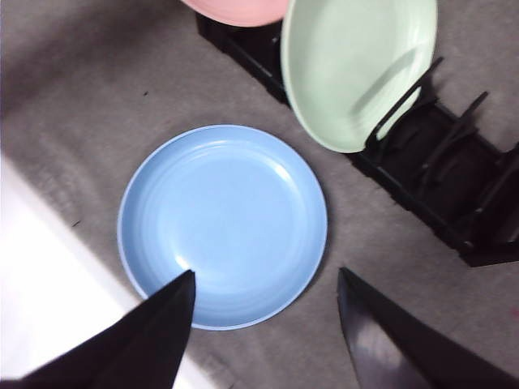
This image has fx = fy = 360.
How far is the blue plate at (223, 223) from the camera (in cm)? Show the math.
Actual size ≈ 20.2 cm
Edges: (134, 173), (312, 278)
Size in pixels = √((312 - 134)² + (278 - 173)²) = 207 px
Distance = focal length · actual size / size in pixels = 360 · 20.2 / 207 = 35.1 cm
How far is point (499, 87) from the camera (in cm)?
43.7
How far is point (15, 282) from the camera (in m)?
0.354
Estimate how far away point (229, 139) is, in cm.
38.3
